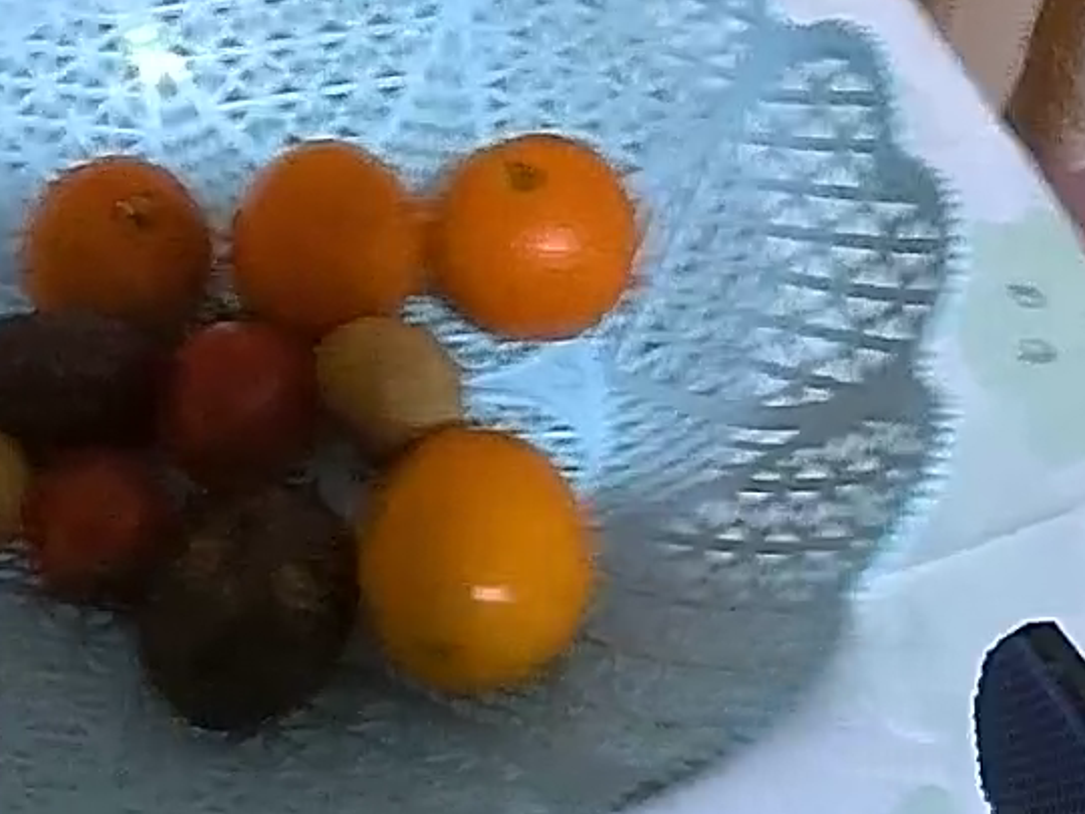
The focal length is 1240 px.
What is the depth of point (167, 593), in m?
0.186
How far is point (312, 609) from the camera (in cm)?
17.9
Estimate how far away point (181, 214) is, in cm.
23.1
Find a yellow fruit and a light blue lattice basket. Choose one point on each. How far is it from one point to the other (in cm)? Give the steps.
Yellow fruit: at (479, 559), depth ≈ 17.3 cm
Light blue lattice basket: at (746, 433), depth ≈ 20.2 cm
Gap in the image plane ≈ 4.7 cm
Depth gap = 20.2 - 17.3 = 2.9 cm
Total distance = sqrt(gap in the image plane^2 + depth gap^2) = sqrt(4.7^2 + 2.9^2) = 5.5 cm
